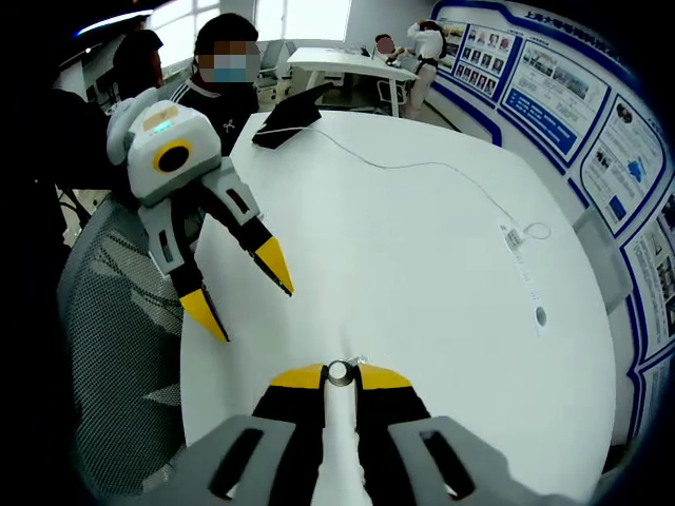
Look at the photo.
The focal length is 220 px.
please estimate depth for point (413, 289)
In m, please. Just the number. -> 0.295
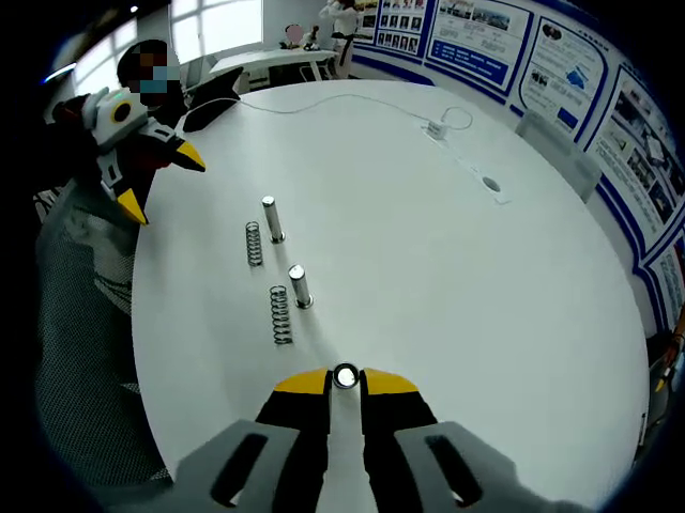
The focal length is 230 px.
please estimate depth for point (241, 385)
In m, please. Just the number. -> 0.161
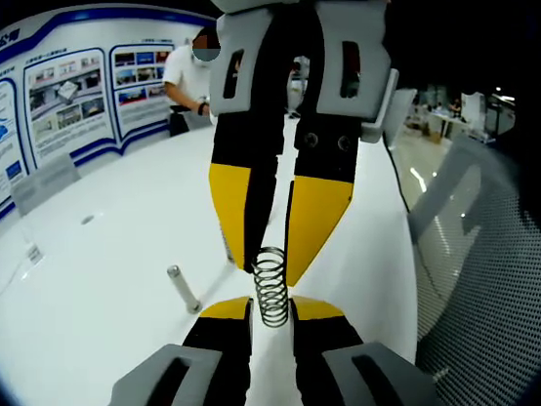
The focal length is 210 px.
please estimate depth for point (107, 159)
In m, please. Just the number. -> 1.669
